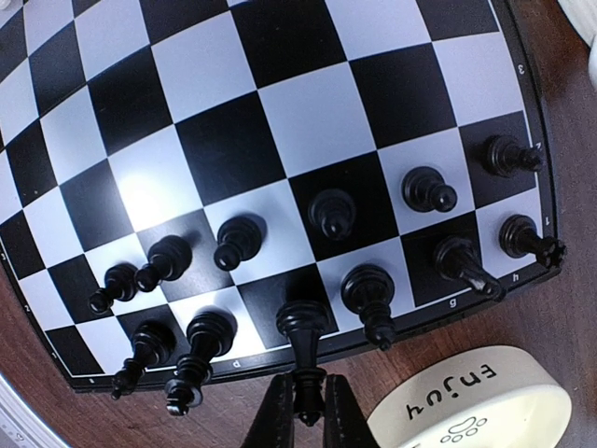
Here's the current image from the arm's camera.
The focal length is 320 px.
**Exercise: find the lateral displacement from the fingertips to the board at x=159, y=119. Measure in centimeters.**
left 5.3

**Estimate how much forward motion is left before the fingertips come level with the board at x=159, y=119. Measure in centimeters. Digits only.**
4.4

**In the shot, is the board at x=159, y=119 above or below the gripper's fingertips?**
above

